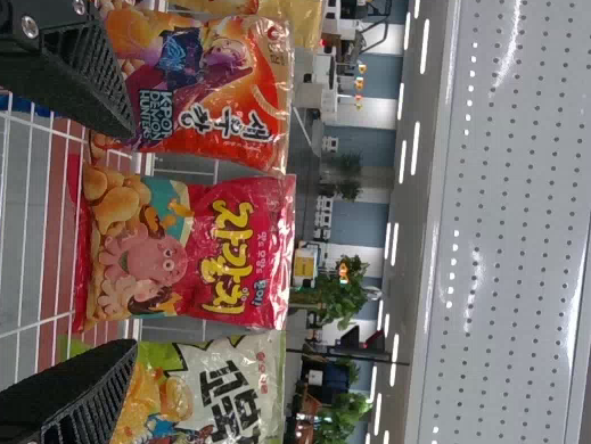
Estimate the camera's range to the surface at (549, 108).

About 48.5 centimeters

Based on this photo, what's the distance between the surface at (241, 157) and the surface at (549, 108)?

About 33.9 centimeters

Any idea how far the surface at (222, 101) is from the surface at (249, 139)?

About 4.5 centimeters

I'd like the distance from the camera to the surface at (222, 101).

About 44.0 centimeters

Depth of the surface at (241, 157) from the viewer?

About 46.6 centimeters

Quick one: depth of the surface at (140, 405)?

About 42.8 centimeters

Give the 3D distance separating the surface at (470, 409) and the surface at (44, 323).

About 44.5 centimeters

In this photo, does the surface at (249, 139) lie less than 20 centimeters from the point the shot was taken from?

No

